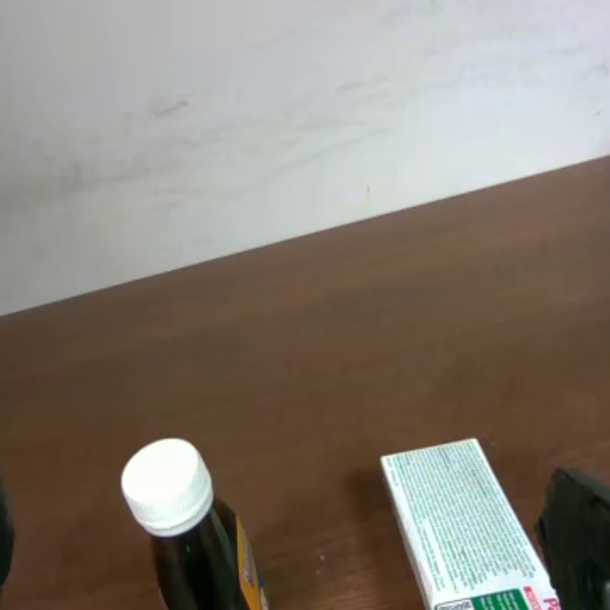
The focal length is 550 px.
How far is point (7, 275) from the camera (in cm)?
63.6
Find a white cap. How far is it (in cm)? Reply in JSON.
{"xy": [165, 475], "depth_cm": 17.3}
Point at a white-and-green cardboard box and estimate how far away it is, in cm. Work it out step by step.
Location: (473, 558)
Edges: (409, 555), (516, 516)
Span in pixels = √((516 - 409)² + (555 - 516)²) = 114 px
Physical span ≈ 5.1 cm
Depth = focal length × physical span / span in pixels = 550 × 5.1 / 114 = 24.6 cm
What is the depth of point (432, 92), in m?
0.585
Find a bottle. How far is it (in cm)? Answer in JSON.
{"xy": [205, 570], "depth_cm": 18.6}
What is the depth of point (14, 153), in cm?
57.4
